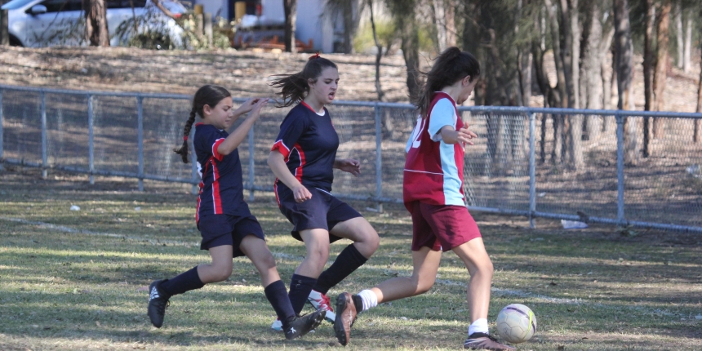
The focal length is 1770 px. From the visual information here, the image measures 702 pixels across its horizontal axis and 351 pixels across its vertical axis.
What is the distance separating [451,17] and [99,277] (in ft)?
52.8

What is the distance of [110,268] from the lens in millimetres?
15047

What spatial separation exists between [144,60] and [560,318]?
128 ft

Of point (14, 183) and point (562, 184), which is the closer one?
point (562, 184)

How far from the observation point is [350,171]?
11.6 m

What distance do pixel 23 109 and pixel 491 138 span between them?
10993 millimetres

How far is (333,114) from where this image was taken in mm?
24797

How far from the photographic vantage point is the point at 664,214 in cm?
1917

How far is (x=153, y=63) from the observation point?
1969 inches

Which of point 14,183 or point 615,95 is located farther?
point 615,95

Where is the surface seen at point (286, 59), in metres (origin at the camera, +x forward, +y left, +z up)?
(54.81, 2.01, 3.61)

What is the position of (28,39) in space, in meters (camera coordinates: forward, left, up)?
(51.69, 9.42, 3.97)

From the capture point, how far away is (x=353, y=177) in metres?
24.9

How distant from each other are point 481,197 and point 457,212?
12.9 m

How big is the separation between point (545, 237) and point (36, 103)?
12324 millimetres

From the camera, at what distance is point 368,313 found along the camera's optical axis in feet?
39.7

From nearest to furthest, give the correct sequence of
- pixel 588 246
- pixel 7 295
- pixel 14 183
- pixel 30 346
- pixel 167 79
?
pixel 30 346, pixel 7 295, pixel 588 246, pixel 14 183, pixel 167 79

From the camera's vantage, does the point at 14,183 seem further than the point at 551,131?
Yes

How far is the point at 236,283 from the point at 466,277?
2299 mm

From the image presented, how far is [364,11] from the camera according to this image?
29.7m

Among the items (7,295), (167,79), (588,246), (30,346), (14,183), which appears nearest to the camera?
(30,346)

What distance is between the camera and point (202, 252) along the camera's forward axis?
56.2ft

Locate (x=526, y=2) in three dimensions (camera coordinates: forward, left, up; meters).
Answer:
(27.23, -2.71, 2.66)
